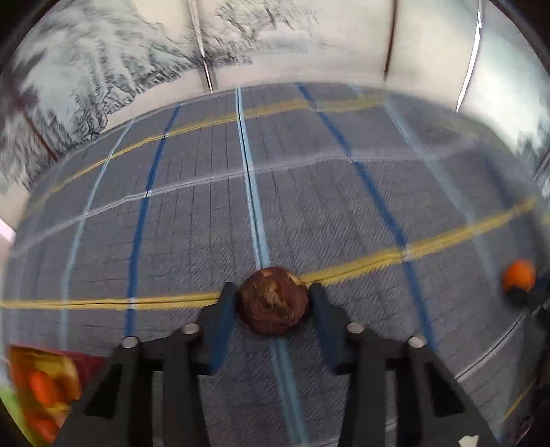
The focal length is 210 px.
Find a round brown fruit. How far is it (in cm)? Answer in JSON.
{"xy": [273, 301], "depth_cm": 10.5}
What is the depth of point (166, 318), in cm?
12.4
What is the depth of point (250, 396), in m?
0.10
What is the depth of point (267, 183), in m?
0.18
